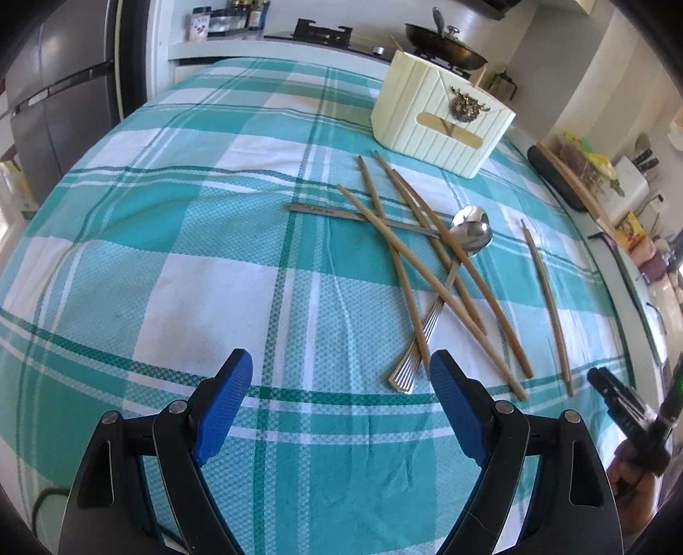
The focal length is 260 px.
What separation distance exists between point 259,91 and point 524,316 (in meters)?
0.471

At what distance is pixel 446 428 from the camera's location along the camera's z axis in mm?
133

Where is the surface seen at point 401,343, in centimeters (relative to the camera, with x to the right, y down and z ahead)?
(3.8, 3.8, 15.8)

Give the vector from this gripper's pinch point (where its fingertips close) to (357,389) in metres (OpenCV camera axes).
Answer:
(0.010, 0.023, 0.006)

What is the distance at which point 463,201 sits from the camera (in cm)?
27.8

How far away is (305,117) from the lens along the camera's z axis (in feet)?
0.973

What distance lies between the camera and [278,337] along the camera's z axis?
14.0cm

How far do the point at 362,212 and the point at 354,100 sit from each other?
1.067 ft

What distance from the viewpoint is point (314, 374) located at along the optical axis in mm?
135

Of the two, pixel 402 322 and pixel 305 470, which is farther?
pixel 402 322

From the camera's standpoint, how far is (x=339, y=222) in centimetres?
20.1

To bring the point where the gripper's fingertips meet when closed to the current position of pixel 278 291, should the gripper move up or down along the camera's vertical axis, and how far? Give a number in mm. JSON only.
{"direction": "up", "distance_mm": 29}

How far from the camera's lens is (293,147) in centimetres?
24.6

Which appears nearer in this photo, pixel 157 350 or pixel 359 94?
pixel 157 350

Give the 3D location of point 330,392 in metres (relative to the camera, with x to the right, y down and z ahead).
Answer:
(-0.005, 0.058, 0.132)

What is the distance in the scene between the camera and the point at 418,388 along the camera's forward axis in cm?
14.5

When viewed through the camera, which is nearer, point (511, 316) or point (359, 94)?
point (511, 316)

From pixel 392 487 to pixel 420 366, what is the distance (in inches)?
2.99

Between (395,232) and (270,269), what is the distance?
107mm

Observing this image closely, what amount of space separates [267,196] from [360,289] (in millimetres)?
104

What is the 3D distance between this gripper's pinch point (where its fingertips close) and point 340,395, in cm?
2.6

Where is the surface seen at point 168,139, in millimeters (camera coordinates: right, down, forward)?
(-185, -155, 210)

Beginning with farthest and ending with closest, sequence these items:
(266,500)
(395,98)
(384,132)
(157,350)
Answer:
(384,132)
(395,98)
(157,350)
(266,500)

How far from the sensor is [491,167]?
1.304 feet

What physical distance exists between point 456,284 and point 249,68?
22.71 inches

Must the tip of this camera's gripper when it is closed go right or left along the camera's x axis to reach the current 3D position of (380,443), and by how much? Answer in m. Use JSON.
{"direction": "right", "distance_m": 0.022}

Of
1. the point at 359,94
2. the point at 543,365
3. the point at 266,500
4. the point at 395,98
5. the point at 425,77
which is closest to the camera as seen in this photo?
the point at 266,500
